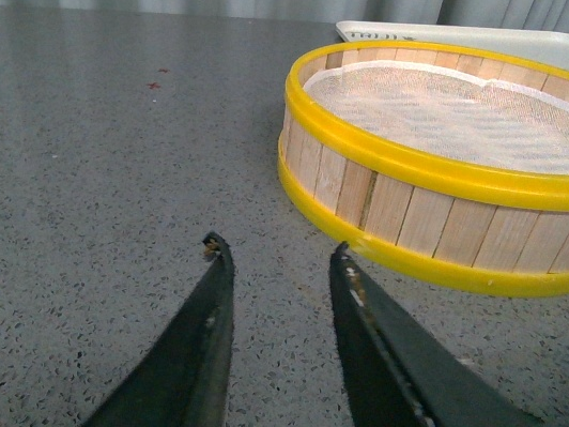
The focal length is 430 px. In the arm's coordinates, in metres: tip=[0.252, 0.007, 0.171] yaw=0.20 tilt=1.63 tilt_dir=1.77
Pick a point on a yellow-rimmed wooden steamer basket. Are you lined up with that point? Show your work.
Yellow-rimmed wooden steamer basket: at (451, 223)
Spot straight below the gripper: below the picture
Offset right in the picture ≈ 0.089 m
Offset up in the picture ≈ 0.082 m
Picture right, in the arm's axes = (cos(yaw), sin(yaw)) = (cos(0.20), sin(0.20)) = (0.980, 0.199)
Picture up, in the arm's axes = (-sin(yaw), cos(yaw)) = (-0.199, 0.980)
Move = offset right × picture right + offset up × picture up = 0.089 × (0.980, 0.199) + 0.082 × (-0.199, 0.980) = (0.071, 0.098) m
New position = tip + move = (0.252, 0.007) + (0.071, 0.098) = (0.323, 0.105) m
Length of the move = √(0.071² + 0.098²) = 0.121 m
Lined up (within 0.02 m)? 0.121 ≥ 0.02, so no
